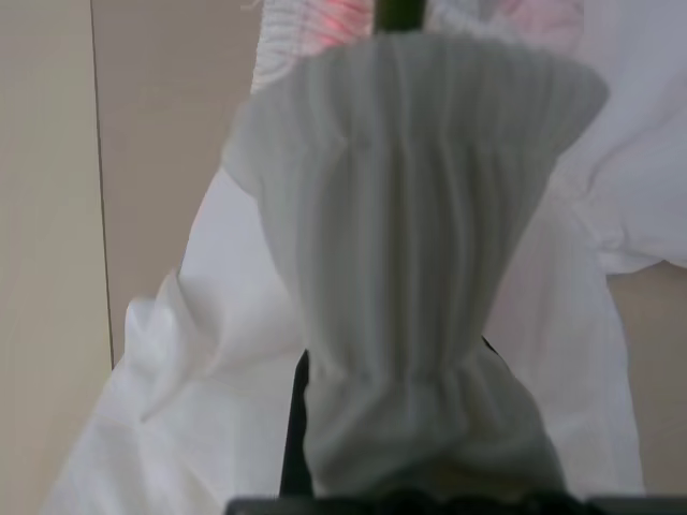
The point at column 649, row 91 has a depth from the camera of fifteen centimetres.
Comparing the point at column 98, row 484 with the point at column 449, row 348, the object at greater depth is the point at column 98, row 484.
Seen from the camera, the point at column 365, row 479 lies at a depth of six centimetres.
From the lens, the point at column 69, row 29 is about twenty-seven centimetres away.
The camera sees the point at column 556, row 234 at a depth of fourteen centimetres.
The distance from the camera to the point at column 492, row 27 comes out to thirteen centimetres.
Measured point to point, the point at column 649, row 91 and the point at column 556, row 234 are six centimetres apart.
